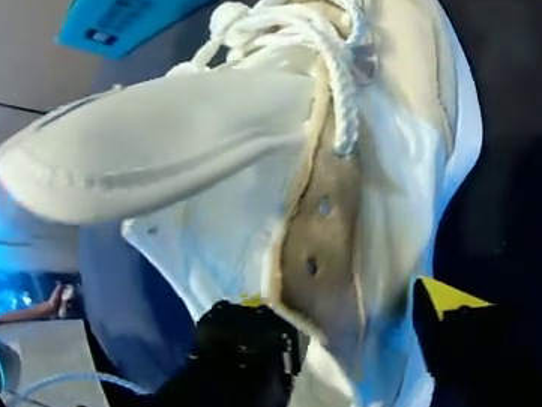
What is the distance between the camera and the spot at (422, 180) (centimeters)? 9.8
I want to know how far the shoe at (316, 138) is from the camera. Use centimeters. 8.4
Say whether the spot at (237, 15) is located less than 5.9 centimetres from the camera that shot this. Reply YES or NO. NO.
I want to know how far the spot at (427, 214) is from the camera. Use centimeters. 9.9
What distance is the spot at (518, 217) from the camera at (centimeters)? 11.5
